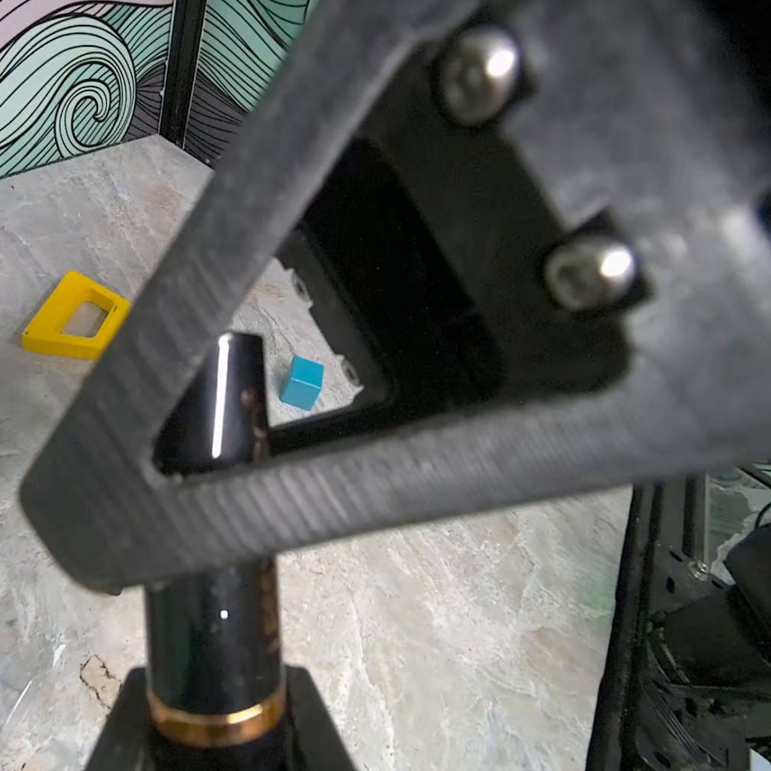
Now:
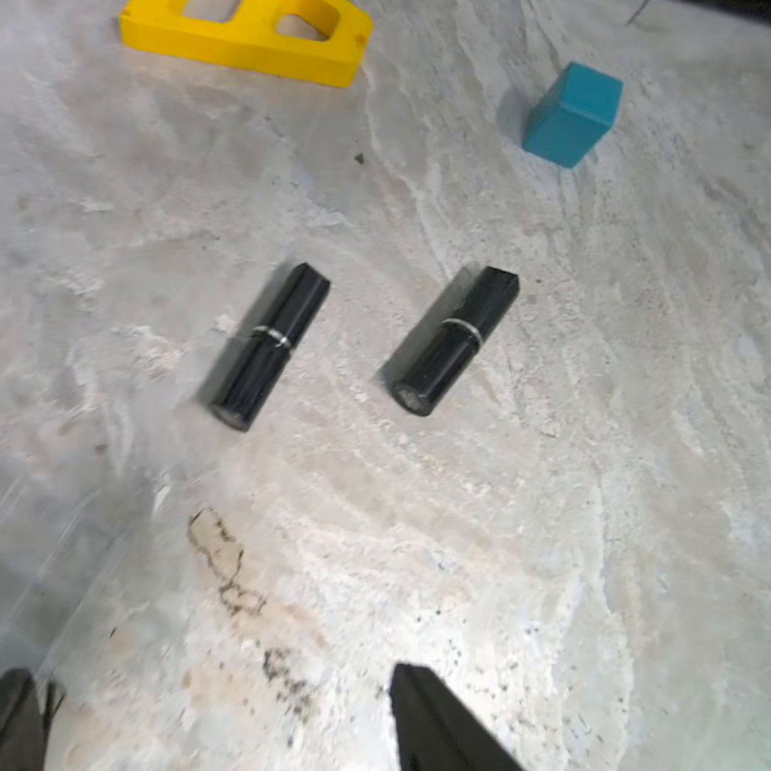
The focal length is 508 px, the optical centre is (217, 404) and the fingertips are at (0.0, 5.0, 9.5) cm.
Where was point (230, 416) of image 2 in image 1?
[108, 586]
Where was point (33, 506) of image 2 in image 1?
out of view
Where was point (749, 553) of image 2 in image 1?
[446, 632]
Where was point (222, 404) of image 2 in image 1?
[101, 576]
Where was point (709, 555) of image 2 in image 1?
[424, 637]
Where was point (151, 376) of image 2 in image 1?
[48, 565]
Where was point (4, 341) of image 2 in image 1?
out of view
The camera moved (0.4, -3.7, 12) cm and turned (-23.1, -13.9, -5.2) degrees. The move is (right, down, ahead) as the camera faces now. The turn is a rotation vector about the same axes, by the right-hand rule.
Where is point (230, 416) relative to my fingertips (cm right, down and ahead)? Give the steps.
In image 1: (108, 586)
Lens distortion: small, but non-square pixels can throw off triangulation
Estimated depth ≈ 22.1 cm
Right of the camera = (x - centre x) * depth / focal length = (230 - 217) * 22.1 / 508 = 0.6 cm
Down from the camera = (y - centre y) * depth / focal length = (416 - 404) * 22.1 / 508 = 0.5 cm
Offset = (right, down, depth) - fingertips = (0.6, 0.5, 22.1) - (0.0, 5.0, 9.5) = (0.6, -4.5, 12.6) cm
Between the fingers? no
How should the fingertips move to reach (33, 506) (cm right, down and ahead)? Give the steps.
In image 1: out of view, so can't triangulate
Estimated depth ≈ 21.3 cm
Right of the camera ≈ -7.7 cm
Down from the camera ≈ 4.0 cm
Offset = (right, down, depth) - fingertips = (-7.7, 4.0, 21.3) - (0.0, 5.0, 9.5) = (-7.7, -1.0, 11.8) cm
Between the fingers? no
